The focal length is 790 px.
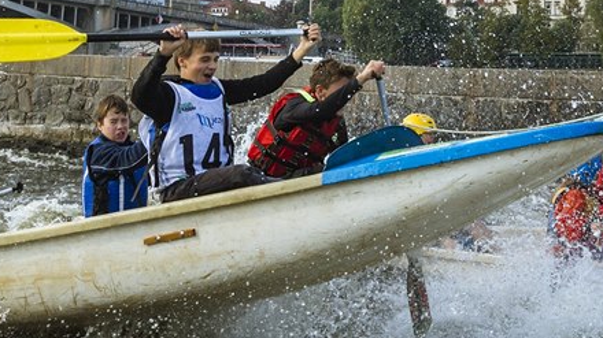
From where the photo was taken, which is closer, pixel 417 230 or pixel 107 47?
pixel 417 230

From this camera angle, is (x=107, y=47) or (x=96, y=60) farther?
(x=107, y=47)

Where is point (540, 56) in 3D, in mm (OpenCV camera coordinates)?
(14081, -6613, 45971)

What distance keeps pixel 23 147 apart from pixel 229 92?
1107 centimetres

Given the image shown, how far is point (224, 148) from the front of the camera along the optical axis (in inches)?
185

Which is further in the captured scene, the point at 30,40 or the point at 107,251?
the point at 30,40

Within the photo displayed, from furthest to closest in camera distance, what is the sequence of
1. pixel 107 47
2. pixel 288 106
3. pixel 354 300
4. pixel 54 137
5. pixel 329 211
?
1. pixel 107 47
2. pixel 54 137
3. pixel 354 300
4. pixel 288 106
5. pixel 329 211

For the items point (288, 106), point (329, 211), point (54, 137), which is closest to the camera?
point (329, 211)

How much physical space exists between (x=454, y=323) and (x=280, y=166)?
5.47 feet

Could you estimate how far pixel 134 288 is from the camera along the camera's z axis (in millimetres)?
4321

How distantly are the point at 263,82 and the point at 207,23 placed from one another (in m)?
61.9

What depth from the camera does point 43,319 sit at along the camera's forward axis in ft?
15.2

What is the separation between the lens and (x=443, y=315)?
18.0 ft

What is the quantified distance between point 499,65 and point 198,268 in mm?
49823

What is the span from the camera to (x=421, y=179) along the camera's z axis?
3822 mm

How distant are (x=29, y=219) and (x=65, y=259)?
5460 millimetres

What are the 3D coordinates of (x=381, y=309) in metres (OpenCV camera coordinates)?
(0.57, 1.00, 5.66)

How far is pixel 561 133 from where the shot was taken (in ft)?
12.0

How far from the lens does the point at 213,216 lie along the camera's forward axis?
4061mm

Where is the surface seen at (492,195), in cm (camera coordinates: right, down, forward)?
(95, 13, 390)

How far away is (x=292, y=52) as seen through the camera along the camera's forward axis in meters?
5.39

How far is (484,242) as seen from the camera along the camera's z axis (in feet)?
21.6

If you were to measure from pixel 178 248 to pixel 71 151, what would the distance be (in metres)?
11.4
